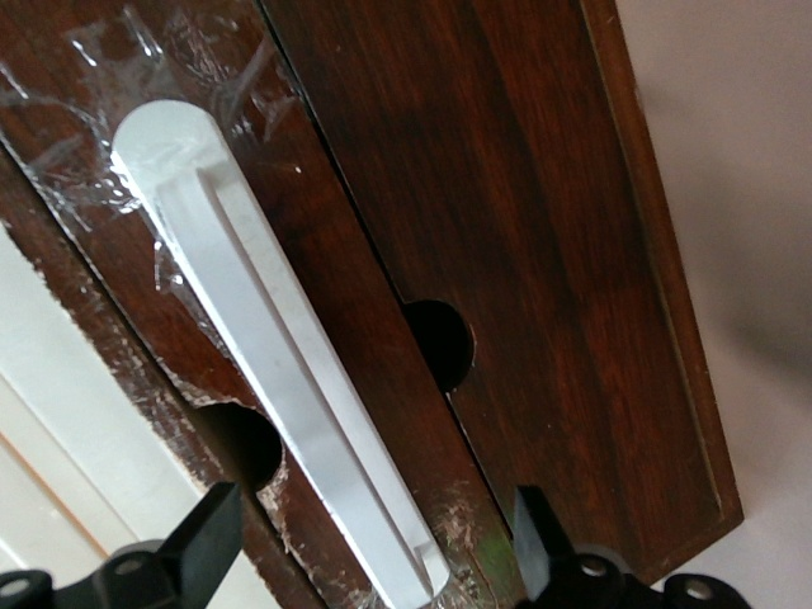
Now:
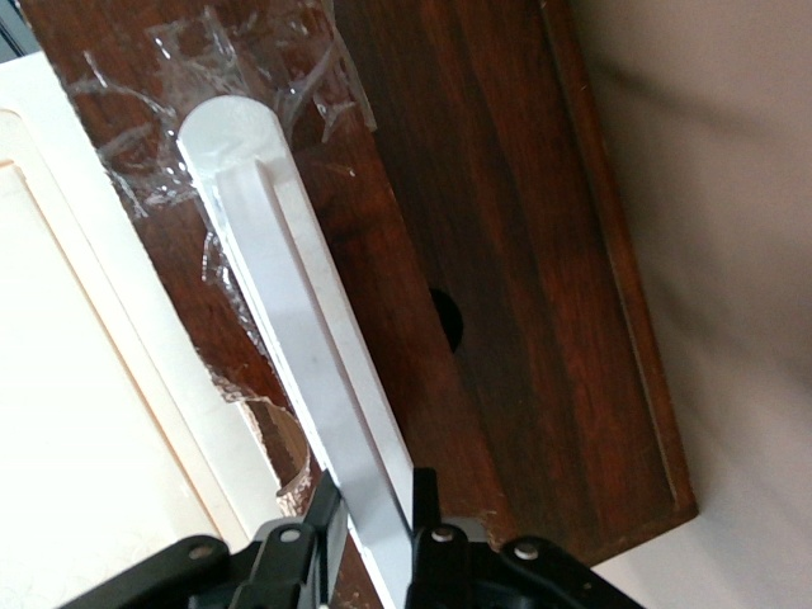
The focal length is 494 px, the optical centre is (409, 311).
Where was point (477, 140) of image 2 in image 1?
[480, 97]
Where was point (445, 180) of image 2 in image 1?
[442, 156]
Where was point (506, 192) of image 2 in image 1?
[520, 165]
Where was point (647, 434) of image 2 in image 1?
[690, 442]
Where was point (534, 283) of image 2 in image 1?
[559, 280]
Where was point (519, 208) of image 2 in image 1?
[537, 186]
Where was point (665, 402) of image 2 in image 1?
[711, 404]
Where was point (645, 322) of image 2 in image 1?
[688, 314]
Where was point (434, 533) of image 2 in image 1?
on the gripper
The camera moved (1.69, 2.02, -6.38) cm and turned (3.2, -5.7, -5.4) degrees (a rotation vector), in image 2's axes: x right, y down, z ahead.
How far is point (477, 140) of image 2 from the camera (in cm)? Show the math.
Match in image 1: (480, 97)
Lens distortion: small
Without the rotation = (480, 97) rotated by (-3.2, 5.7, 5.4) degrees = (548, 135)
Disparity in x = 548 - 477 = 71 px
Pixels from centre = 548 - 409 = 139 px
Depth = (focal length × move right - pixels from centre × move ahead) / disparity = (494 × 1.69 - 139 × (-6.38)) / 71 = (834.86 - (-886.82)) / 71 = 1721.68 / 71 = 24.2 cm
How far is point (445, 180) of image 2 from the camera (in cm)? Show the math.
Match in image 1: (442, 156)
Lens distortion: small
Without the rotation = (442, 156) rotated by (-3.2, 5.7, 5.4) degrees = (504, 190)
Disparity in x = 504 - 445 = 59 px
Pixels from centre = 504 - 409 = 95 px
Depth = (focal length × move right - pixels from centre × move ahead) / disparity = (494 × 1.69 - 95 × (-6.38)) / 59 = (834.86 - (-606.1)) / 59 = 1440.96 / 59 = 24.4 cm
